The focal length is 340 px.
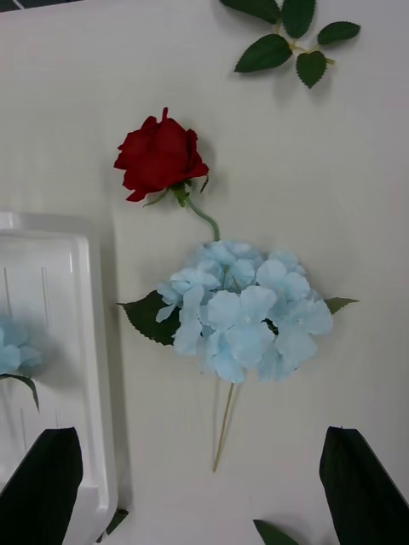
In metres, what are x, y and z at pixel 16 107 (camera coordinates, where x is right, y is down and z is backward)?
(-0.209, -0.186, -0.372)

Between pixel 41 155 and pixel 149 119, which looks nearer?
pixel 149 119

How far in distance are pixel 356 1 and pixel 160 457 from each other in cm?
55.0

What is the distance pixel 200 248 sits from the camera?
367mm

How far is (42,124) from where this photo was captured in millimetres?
372

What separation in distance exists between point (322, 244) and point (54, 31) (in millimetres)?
370

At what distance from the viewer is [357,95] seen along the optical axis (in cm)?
33.8

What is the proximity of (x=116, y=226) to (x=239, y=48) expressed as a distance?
22.9 cm

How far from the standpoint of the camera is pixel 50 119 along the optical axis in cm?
37.1

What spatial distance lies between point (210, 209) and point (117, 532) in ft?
1.454

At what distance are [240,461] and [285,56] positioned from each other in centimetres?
45.7

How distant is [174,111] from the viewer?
357 mm

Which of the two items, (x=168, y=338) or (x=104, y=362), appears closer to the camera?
(x=168, y=338)

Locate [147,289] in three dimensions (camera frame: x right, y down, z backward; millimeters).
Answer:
(-64, 20, -389)

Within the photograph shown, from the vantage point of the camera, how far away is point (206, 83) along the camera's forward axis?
35.0 centimetres

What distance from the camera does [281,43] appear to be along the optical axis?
32.9 centimetres

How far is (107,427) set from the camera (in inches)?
15.08

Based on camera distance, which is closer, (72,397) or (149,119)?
(149,119)

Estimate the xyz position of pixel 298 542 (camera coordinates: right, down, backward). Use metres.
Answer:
(0.122, 0.342, -0.419)

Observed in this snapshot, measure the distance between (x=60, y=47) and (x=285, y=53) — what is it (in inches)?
9.40

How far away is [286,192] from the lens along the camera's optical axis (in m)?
0.358
